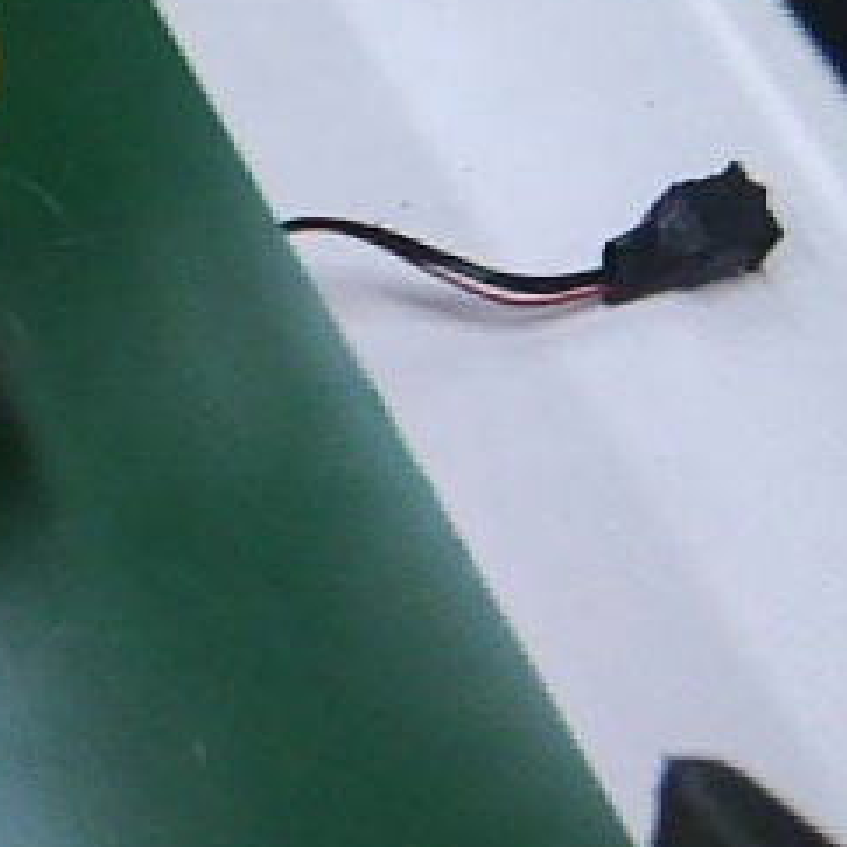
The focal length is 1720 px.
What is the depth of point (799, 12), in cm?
41.9
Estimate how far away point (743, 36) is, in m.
0.413
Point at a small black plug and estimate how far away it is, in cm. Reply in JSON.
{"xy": [712, 232], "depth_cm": 37.1}
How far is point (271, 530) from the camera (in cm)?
26.3
